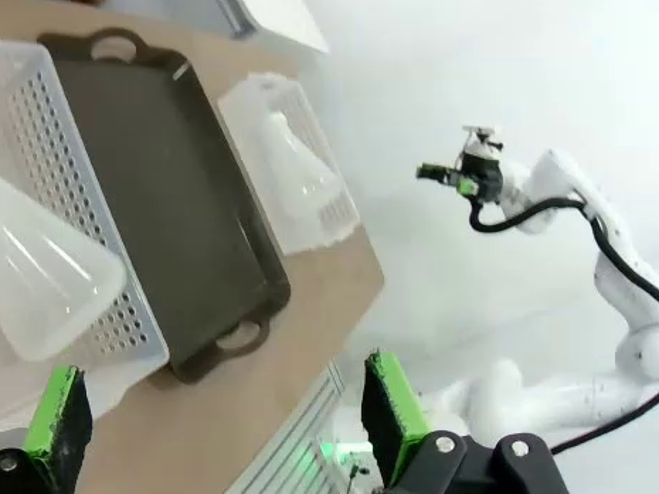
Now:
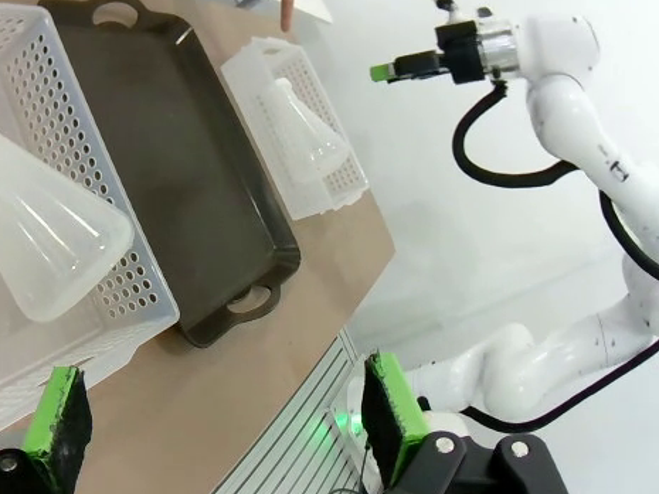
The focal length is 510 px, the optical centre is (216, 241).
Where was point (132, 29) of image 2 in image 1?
[130, 63]
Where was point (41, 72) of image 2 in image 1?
[39, 110]
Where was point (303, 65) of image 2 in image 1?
[299, 100]
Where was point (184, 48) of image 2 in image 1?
[182, 84]
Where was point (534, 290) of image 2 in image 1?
[524, 322]
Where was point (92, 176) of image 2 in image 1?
[86, 216]
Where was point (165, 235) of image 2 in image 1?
[156, 272]
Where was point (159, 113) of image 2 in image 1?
[154, 149]
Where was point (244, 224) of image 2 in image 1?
[235, 259]
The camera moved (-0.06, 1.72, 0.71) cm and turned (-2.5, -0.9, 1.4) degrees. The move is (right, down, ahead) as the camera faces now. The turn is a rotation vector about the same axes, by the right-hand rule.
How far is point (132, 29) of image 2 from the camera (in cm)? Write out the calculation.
In image 1: (130, 63)
Lens distortion: too large to triangulate
Depth by eye: about 62.0 cm
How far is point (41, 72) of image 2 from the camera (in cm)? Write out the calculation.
In image 1: (39, 110)
Lens distortion: too large to triangulate
Depth by eye: about 40.4 cm
